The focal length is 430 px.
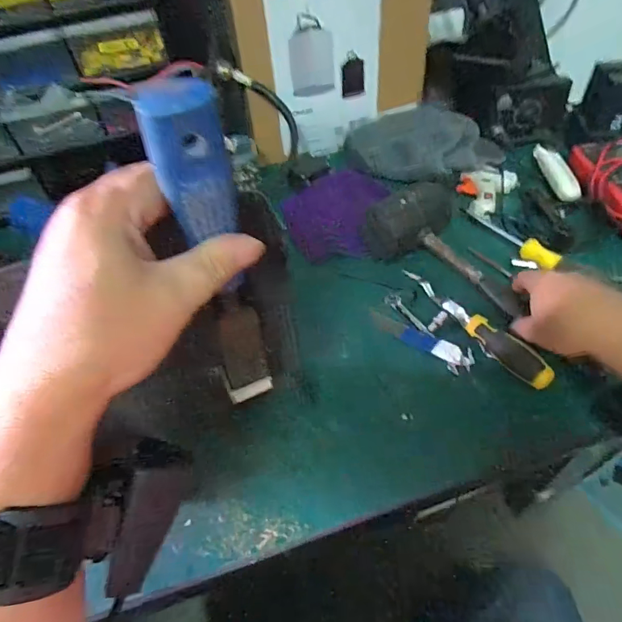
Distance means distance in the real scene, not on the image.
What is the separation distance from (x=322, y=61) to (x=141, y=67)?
9.41 inches

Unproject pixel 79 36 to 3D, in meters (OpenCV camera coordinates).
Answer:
(-0.279, -0.332, 0.527)

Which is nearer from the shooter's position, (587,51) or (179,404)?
(179,404)

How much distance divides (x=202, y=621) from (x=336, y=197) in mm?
558

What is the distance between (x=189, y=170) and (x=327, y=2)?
0.505m

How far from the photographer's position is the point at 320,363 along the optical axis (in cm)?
43.5

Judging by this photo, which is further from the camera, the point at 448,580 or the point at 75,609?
the point at 448,580

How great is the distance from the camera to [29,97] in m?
0.546

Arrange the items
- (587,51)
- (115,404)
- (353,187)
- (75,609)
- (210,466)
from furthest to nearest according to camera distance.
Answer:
(587,51)
(353,187)
(210,466)
(115,404)
(75,609)

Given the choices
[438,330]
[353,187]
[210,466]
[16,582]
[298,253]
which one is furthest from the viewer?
[353,187]

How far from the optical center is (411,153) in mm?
643

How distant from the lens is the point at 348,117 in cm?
66.4

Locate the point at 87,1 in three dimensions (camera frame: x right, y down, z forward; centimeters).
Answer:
(-25.9, -35.9, 50.8)

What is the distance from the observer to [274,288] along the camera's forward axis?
0.483 m

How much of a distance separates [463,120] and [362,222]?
0.248 meters

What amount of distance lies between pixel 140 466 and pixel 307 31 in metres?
0.576

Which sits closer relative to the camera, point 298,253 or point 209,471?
point 209,471

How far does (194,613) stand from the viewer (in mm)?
518

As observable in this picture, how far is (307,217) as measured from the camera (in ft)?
1.839

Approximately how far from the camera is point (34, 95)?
1.796 ft

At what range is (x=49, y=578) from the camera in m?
0.169

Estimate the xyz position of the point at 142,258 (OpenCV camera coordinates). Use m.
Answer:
(-0.071, -0.022, 0.182)

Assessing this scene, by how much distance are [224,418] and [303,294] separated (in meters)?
0.171
